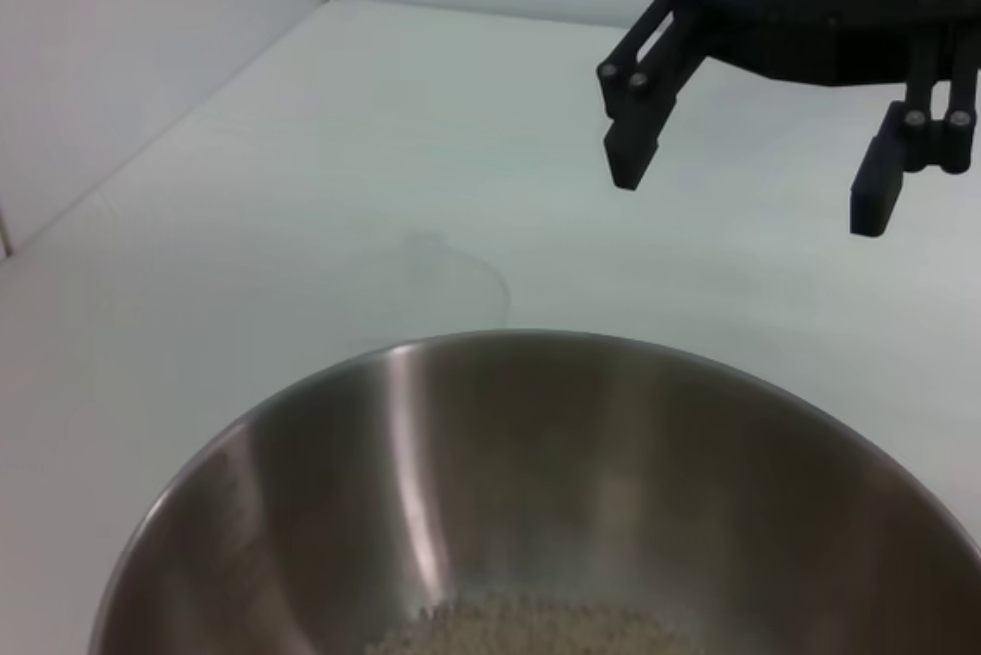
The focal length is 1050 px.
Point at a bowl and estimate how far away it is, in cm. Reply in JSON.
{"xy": [396, 457], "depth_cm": 34.4}
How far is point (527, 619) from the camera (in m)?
0.352
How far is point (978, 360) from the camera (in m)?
0.461
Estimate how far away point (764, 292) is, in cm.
50.5
